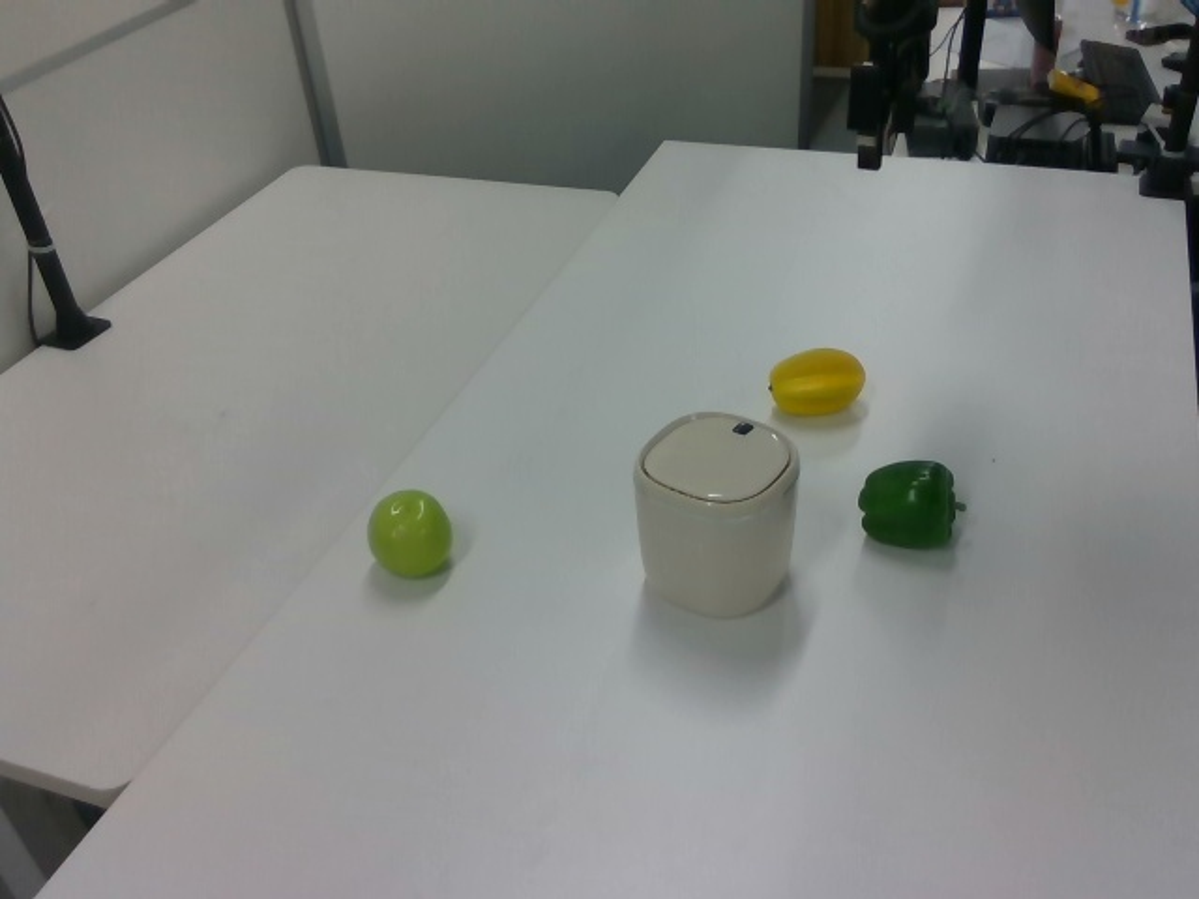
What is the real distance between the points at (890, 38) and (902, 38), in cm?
1.0
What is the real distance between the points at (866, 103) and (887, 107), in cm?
3.2
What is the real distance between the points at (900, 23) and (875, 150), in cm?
11.3
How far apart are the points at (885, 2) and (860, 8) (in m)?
0.025
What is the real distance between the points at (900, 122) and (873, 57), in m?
0.120
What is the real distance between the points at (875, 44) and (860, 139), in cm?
8.4
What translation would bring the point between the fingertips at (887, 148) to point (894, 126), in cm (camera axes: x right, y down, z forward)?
1.4, -3.0, 2.8
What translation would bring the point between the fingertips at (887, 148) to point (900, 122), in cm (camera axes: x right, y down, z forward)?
1.9, -3.2, 2.3
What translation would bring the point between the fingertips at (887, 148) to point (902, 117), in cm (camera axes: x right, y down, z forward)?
1.9, -3.6, 1.8
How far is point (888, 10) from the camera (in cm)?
98.6
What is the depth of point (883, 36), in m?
1.000
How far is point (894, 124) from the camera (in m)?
1.126
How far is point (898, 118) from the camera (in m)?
1.120
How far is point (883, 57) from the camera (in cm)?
101.1
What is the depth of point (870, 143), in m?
1.047
